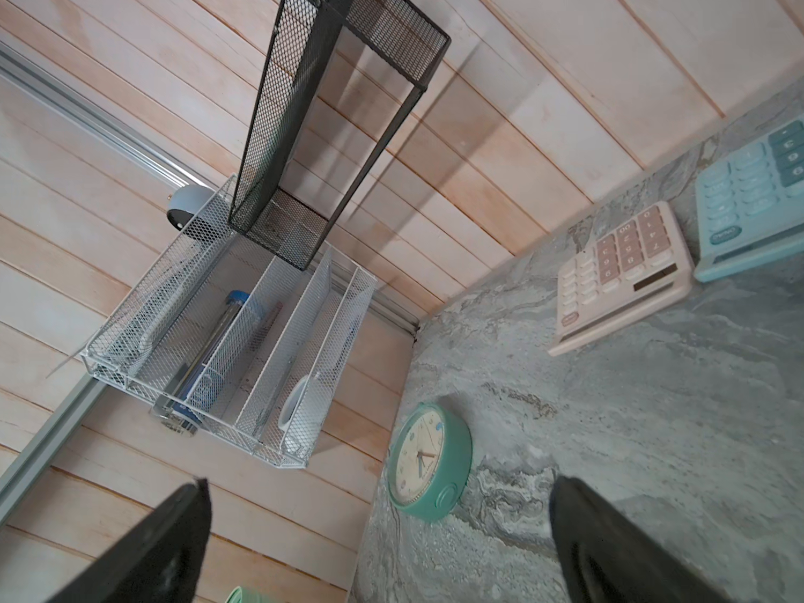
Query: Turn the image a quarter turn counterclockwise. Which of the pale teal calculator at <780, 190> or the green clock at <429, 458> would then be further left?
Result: the pale teal calculator
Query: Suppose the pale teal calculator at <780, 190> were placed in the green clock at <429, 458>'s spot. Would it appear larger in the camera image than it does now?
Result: no
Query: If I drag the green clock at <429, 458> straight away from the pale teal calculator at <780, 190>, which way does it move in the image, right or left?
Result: left
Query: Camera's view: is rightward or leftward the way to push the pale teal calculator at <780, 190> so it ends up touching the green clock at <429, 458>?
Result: leftward
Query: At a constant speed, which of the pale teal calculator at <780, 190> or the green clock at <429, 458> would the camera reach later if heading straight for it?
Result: the green clock
